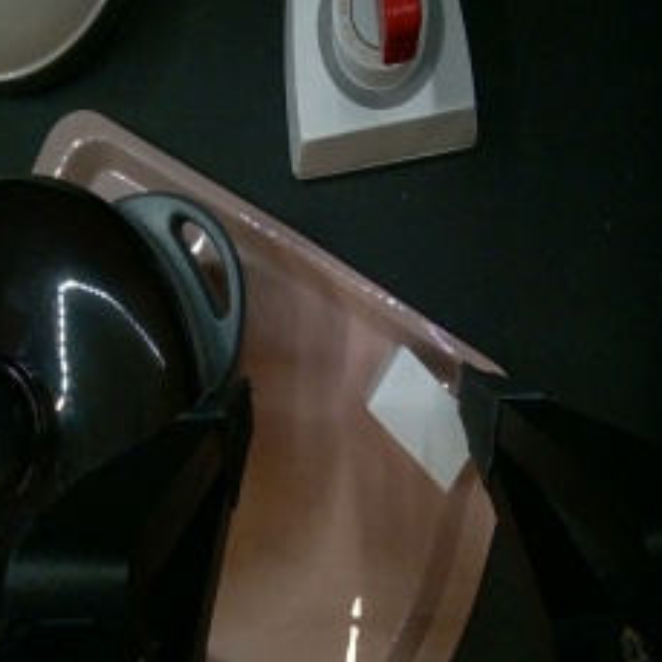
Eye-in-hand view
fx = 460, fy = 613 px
**What's the camera's distance to the point at (x=328, y=625)? Give it in millimeters. A rough figure will do. Just the number.**
216

**Estimate the real-world distance between the pinkish tray near (x=339, y=524) and the point at (x=67, y=270). Give it in millimeters. A rough figure will do. Just the number.**
143

**The point at (x=501, y=36) from the point at (x=570, y=394), distance? Give it in millimeters. A rough figure will do. Just the number.**
134

